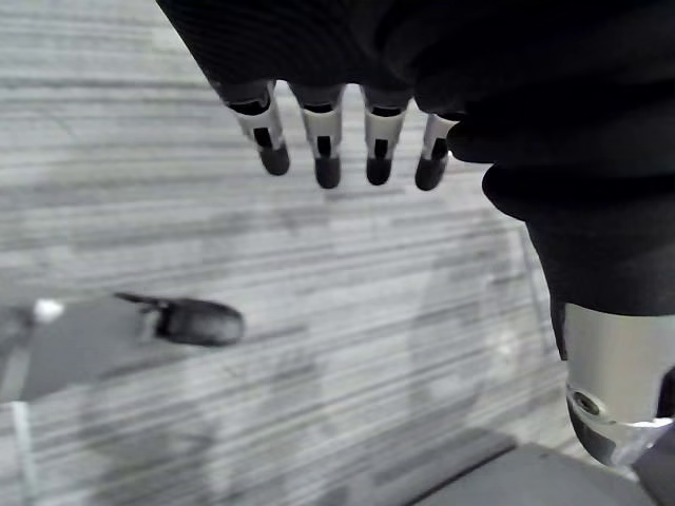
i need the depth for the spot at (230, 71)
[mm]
82 mm.
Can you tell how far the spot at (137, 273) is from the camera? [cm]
47.1 cm.
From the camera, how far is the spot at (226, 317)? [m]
0.491 m.
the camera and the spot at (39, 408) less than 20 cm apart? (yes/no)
No.
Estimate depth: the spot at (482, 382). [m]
0.671 m.
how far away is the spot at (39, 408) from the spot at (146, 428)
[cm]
13.1 cm.
